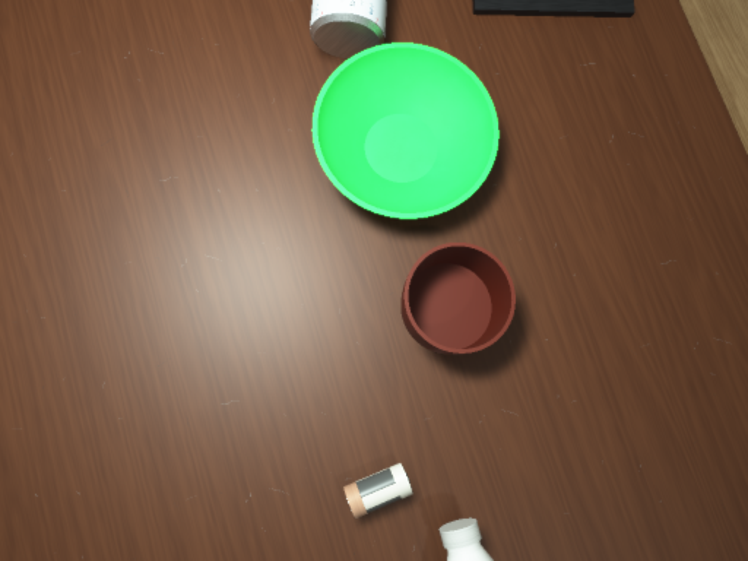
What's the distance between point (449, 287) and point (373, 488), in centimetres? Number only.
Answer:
17.9
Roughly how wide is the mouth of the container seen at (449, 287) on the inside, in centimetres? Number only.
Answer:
8.2
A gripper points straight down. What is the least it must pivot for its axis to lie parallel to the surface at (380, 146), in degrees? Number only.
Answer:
90
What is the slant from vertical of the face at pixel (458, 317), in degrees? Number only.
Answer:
90
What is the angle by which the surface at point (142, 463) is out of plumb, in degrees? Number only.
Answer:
90
